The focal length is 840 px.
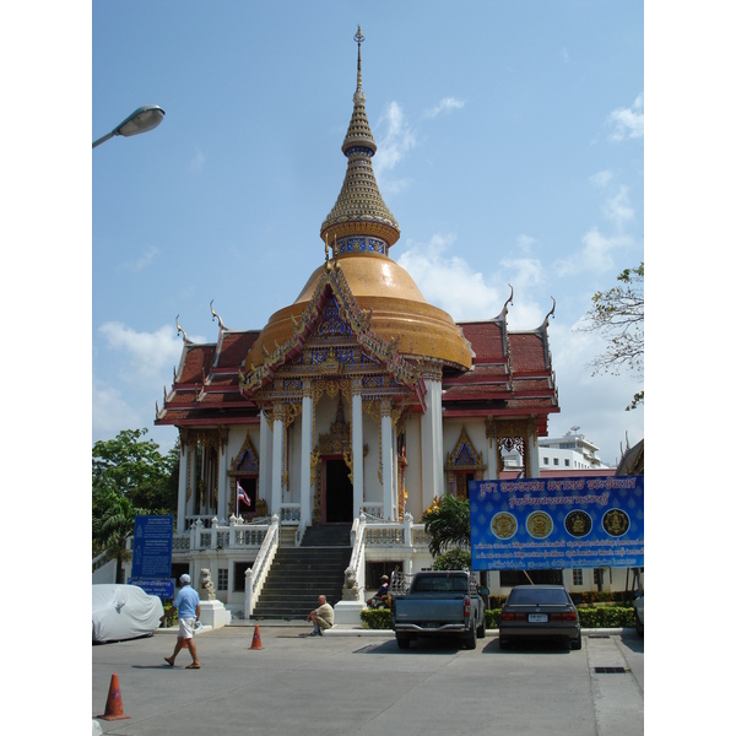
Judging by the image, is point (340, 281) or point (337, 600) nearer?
point (337, 600)

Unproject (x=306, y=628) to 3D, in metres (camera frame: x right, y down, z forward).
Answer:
(-1.34, 5.63, 18.09)

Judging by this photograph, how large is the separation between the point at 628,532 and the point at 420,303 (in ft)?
43.2

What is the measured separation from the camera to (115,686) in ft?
28.5

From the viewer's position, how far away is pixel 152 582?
1980cm

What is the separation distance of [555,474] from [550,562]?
166ft

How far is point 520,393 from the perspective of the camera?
28984 mm

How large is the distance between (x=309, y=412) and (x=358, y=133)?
15330 millimetres

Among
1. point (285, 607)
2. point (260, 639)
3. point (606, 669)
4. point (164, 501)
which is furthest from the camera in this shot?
point (164, 501)

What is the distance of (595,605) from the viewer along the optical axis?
62.0ft

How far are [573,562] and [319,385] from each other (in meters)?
9.71

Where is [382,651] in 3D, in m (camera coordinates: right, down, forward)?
(0.24, 4.82, 14.21)

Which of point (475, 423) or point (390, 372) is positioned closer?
point (390, 372)

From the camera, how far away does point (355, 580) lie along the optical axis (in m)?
18.4

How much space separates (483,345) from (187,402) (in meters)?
11.3

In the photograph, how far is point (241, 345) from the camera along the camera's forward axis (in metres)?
33.8

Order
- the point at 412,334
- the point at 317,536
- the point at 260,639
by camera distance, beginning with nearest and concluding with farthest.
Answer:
the point at 260,639, the point at 317,536, the point at 412,334

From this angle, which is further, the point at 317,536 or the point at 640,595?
the point at 317,536

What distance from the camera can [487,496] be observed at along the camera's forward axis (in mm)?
18141

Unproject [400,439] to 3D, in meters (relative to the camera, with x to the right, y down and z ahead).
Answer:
(1.04, 2.30, 26.86)

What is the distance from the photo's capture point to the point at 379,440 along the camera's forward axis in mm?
25578

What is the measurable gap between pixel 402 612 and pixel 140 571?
8.45m

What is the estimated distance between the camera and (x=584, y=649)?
14.3 meters
